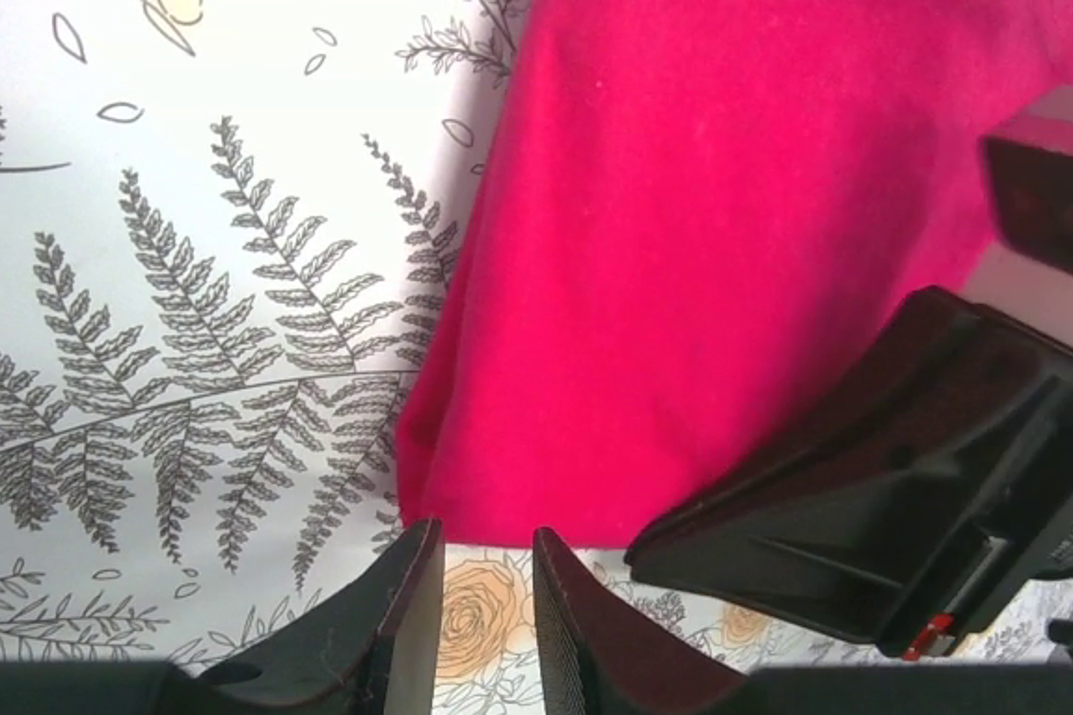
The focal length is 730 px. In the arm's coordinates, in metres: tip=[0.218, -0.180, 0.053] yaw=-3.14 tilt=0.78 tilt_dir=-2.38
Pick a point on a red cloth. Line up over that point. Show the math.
Red cloth: pixel (723, 185)
Spot straight below the gripper: (408, 492)
Offset right in the picture ~ 0.097 m
Offset up in the picture ~ 0.068 m
Picture right, in the arm's axes = (cos(yaw), sin(yaw)) = (cos(-3.14), sin(-3.14)) = (-1.000, -0.002)
Picture up, in the arm's axes = (-sin(yaw), cos(yaw)) = (0.002, -1.000)
Move = offset right * picture right + offset up * picture up = 0.097 * (-1.000, -0.002) + 0.068 * (0.002, -1.000) = (-0.097, -0.068) m
Target = tip + move = (0.218, -0.180) + (-0.097, -0.068) = (0.121, -0.248) m
Length of the move = sqrt((-0.097)**2 + (-0.068)**2) = 0.118 m
Lined up before the move (within 0.02 m)? 0.118 >= 0.02, so no
